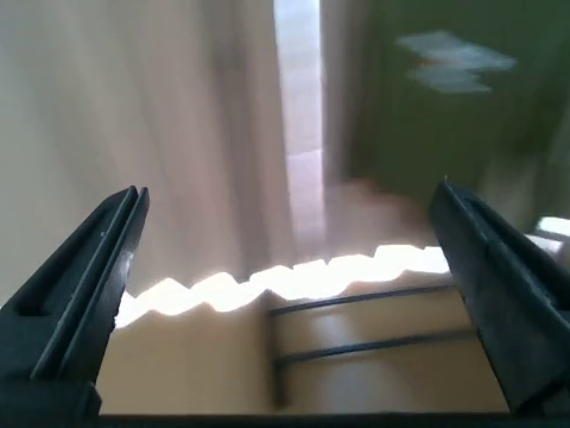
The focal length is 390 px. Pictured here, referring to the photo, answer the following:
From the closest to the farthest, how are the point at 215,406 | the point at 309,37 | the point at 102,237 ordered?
the point at 102,237
the point at 309,37
the point at 215,406

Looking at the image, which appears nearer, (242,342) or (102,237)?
(102,237)

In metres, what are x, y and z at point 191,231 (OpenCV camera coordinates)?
(-0.261, 0.046, 1.065)

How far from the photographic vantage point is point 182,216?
1025 mm

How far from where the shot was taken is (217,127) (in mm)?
868

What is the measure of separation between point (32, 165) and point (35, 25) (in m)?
0.314

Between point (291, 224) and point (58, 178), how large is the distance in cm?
60.2

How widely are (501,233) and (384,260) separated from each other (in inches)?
46.13

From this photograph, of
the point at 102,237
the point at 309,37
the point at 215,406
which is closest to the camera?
the point at 102,237

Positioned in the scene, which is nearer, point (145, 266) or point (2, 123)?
point (2, 123)

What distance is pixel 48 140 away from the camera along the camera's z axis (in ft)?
2.671

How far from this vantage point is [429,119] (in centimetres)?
75.4

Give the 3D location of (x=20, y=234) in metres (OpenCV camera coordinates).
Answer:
(-0.698, 0.054, 0.975)

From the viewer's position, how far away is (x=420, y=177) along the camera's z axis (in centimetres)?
85.9

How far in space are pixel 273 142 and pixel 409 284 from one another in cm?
63.5

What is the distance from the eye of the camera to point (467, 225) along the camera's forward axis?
0.461ft

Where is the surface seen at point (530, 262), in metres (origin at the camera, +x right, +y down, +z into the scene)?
(0.073, 0.014, 0.120)

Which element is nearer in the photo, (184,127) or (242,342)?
(184,127)

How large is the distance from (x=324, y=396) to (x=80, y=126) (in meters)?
0.870

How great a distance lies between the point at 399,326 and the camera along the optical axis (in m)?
1.130

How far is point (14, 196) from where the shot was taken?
2.936 feet

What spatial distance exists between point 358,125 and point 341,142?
0.056 meters

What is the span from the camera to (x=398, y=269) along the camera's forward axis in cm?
125.8
